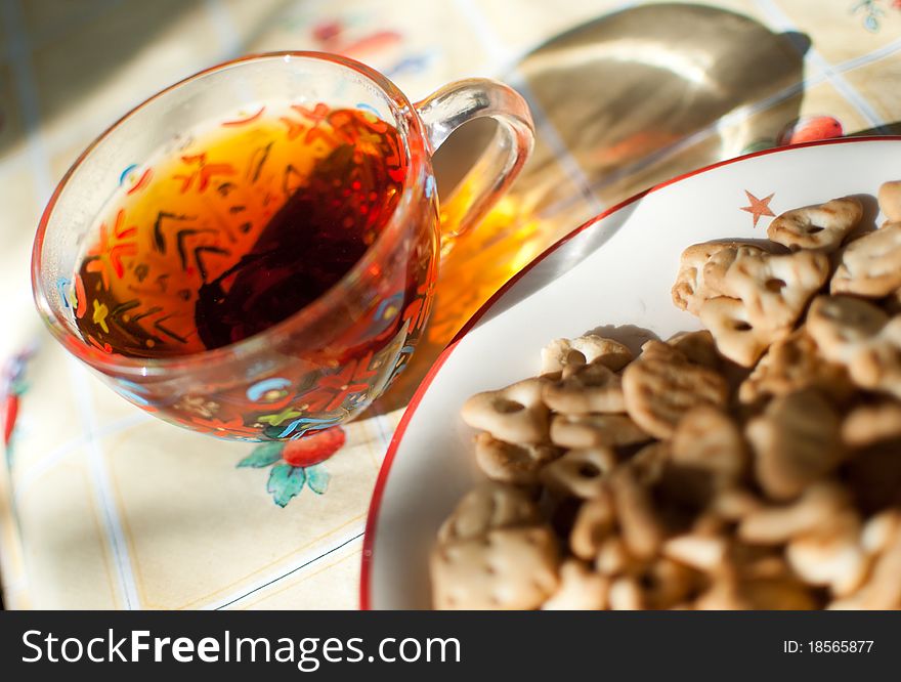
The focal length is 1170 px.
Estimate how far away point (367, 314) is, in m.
0.232
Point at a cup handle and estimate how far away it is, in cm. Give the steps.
Position in the image: (497, 152)
Edge pixels: (445, 252), (482, 78)
Size in the image = sqrt((482 - 445)^2 + (252 - 78)^2) = 178 px
Real size: about 4.1 cm
Distance from the camera = focal length * real size / size in the image = 1170 * 4.1 / 178 = 26.9 cm
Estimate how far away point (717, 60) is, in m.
0.310
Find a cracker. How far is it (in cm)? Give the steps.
Position in the image: (497, 570)
Edge pixels: (432, 582), (558, 559)
Size in the image = sqrt((558 - 432)^2 + (582 - 559)^2) = 128 px
Real size: about 2.4 cm
Distance from the camera = focal length * real size / size in the image = 1170 * 2.4 / 128 = 21.9 cm
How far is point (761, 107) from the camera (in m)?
0.299
